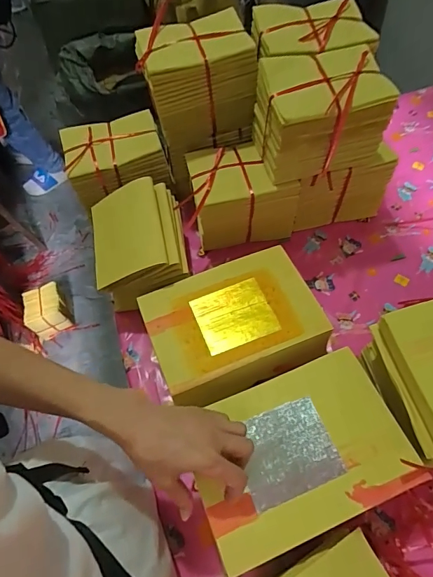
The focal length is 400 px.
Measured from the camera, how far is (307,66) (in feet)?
1.71

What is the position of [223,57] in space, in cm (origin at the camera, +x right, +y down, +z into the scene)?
(1.0, -32.3, 55.4)

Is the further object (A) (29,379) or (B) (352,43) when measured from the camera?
(B) (352,43)

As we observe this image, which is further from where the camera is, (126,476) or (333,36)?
(333,36)

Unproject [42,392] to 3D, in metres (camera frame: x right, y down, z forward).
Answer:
(-0.156, 0.093, 0.355)

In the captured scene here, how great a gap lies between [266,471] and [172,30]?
0.60 metres

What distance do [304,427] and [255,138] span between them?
436 mm

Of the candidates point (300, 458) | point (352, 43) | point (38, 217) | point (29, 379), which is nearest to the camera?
point (29, 379)

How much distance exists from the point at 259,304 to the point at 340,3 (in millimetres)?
457

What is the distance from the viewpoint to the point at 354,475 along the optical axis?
0.42 meters

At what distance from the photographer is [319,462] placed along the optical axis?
42.9 cm

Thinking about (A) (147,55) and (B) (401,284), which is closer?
(A) (147,55)

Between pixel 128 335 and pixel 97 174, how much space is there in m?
0.27

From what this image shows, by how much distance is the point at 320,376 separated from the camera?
477mm

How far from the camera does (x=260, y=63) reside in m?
0.54

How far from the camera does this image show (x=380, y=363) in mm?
522

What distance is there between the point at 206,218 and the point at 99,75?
175.8cm

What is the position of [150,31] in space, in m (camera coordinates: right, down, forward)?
(-0.098, -0.380, 0.585)

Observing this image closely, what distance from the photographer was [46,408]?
0.36m

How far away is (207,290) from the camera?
57.0cm

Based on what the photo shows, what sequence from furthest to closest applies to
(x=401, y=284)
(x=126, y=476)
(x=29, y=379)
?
(x=401, y=284) > (x=126, y=476) > (x=29, y=379)

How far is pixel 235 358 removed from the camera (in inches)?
20.27

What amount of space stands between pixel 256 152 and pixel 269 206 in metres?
0.09
